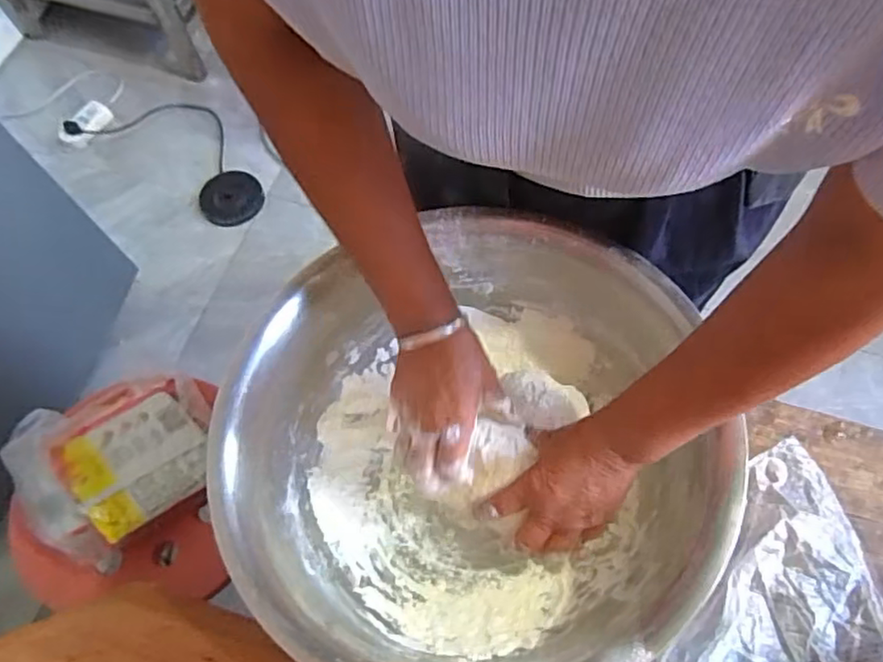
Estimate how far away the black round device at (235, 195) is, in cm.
140.7
